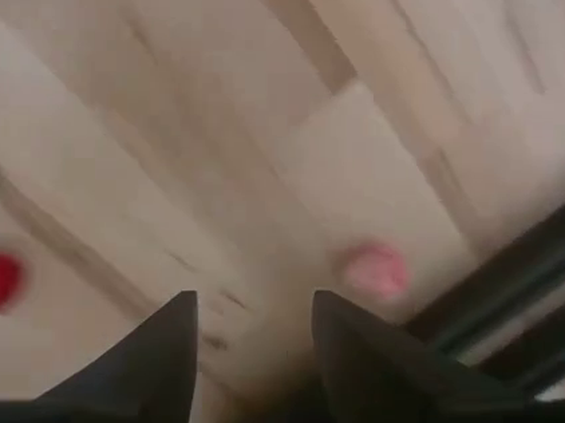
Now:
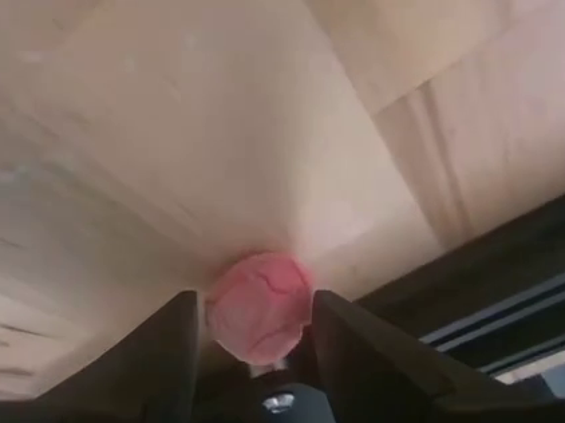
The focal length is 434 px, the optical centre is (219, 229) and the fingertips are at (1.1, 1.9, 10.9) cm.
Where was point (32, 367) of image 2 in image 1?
[230, 339]
